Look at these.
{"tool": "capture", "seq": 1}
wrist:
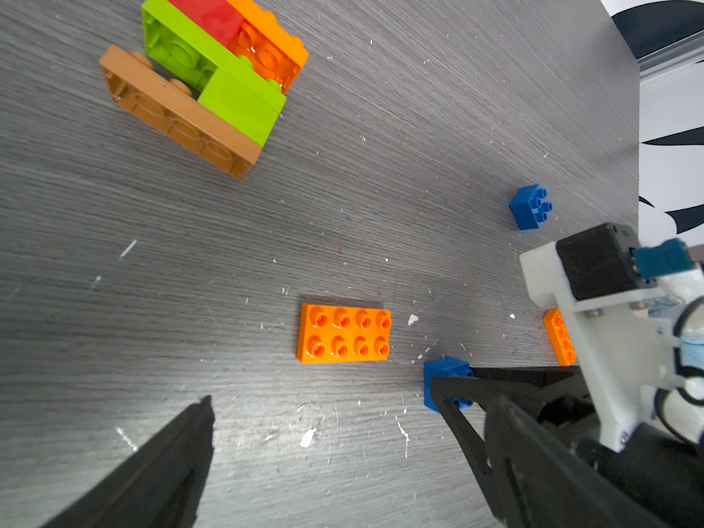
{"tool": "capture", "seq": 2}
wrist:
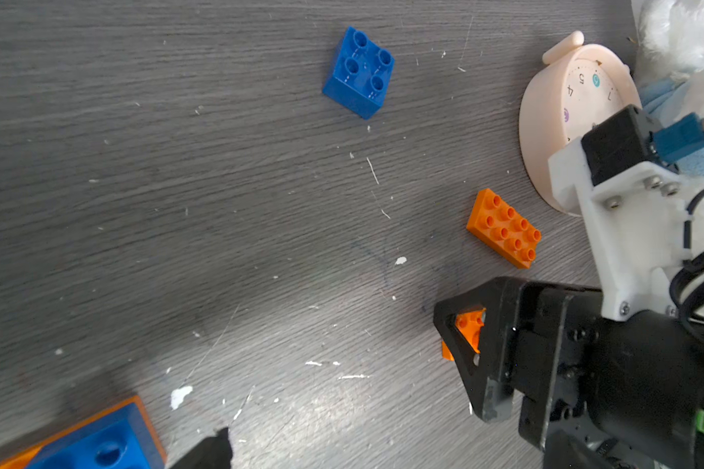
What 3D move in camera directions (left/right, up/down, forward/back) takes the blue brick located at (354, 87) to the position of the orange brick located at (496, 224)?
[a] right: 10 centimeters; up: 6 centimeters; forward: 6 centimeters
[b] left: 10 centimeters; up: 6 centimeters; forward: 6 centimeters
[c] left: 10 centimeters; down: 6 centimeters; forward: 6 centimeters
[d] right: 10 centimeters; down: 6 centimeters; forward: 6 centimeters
d
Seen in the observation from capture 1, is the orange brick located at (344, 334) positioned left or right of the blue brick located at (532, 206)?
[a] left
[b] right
a
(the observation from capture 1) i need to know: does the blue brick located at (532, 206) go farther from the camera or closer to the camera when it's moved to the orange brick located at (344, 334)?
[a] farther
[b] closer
b
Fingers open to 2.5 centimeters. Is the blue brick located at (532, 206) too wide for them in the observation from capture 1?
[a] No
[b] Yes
b
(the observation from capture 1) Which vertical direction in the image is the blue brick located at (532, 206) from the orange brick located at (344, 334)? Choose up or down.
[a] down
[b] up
b
